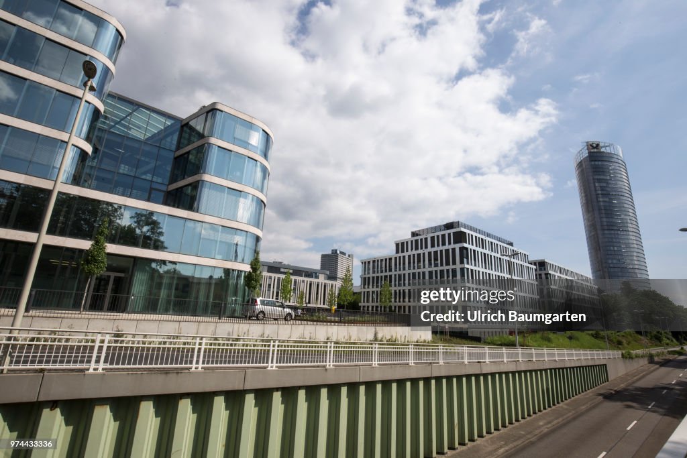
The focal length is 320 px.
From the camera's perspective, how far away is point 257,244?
3244cm

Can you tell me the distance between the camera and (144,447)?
716 cm

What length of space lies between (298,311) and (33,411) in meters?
23.3

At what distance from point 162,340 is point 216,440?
297cm

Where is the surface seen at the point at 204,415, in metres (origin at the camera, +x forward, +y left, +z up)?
(8.05, 3.47, -4.67)

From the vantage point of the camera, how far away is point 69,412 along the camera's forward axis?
21.5 feet

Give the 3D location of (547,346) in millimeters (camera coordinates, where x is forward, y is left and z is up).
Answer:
(52375, -33266, -19119)

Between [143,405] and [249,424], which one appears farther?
[249,424]

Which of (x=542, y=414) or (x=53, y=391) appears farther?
(x=542, y=414)

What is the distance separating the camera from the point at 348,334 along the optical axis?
87.6ft

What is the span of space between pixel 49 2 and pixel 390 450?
37.2 meters

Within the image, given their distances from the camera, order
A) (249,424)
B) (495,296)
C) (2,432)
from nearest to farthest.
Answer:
(2,432) < (249,424) < (495,296)

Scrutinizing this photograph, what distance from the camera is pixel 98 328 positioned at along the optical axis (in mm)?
17375

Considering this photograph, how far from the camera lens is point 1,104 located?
2169 cm

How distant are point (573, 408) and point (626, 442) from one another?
8.45 m

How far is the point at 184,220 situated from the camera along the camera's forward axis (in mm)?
27891

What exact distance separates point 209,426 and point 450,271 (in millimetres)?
71439

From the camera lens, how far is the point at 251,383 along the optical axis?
28.1ft

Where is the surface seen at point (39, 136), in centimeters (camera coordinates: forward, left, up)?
(2258, 2131, 650)

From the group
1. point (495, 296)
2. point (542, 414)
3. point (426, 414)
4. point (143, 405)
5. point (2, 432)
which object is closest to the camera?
point (2, 432)

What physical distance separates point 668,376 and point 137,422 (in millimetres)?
62558

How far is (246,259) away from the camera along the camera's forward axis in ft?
101
